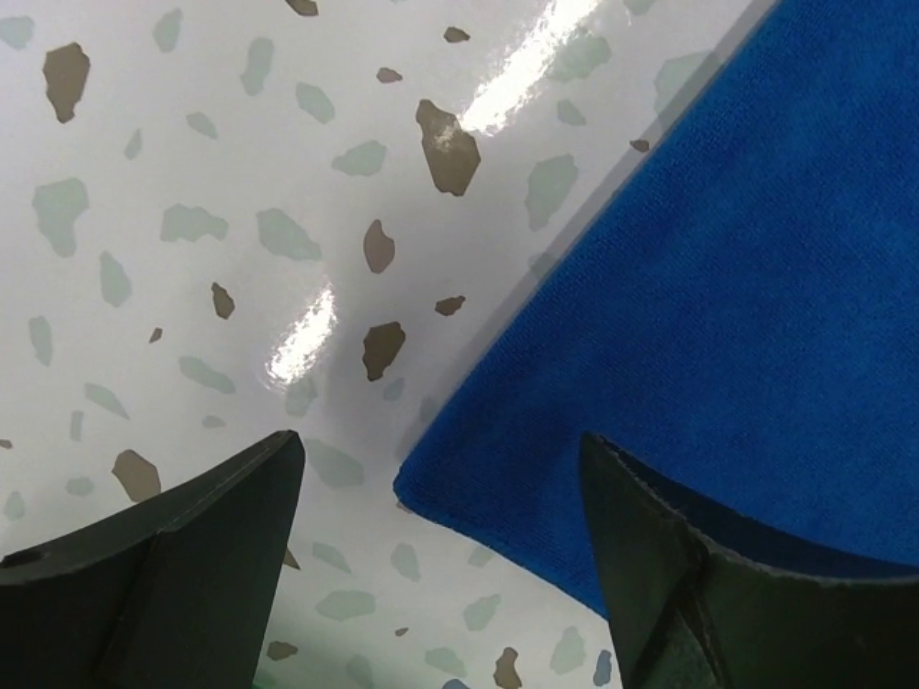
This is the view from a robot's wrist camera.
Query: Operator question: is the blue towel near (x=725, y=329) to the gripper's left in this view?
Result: no
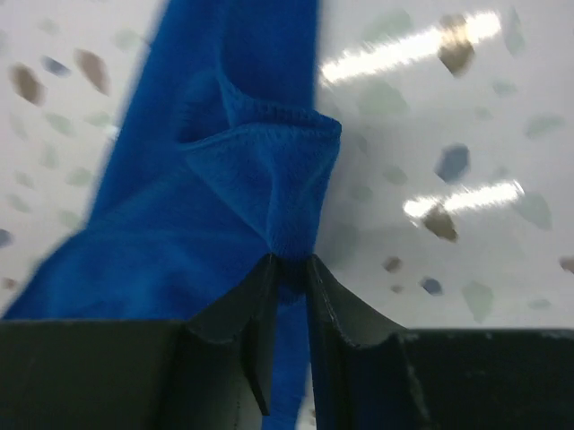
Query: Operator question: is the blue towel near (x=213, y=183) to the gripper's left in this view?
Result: yes
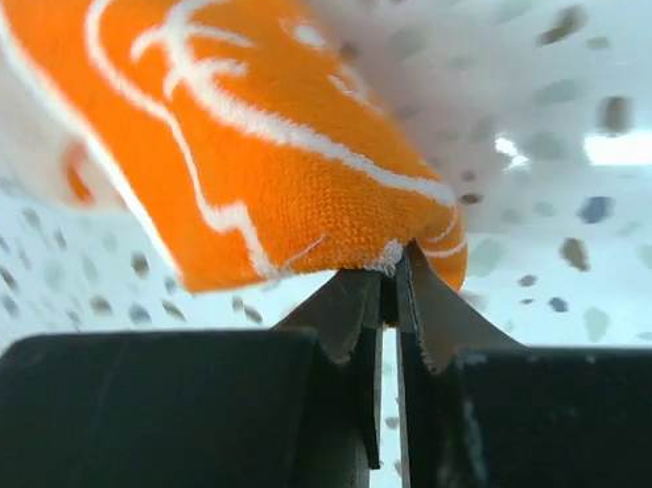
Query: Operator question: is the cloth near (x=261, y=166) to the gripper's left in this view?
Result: yes
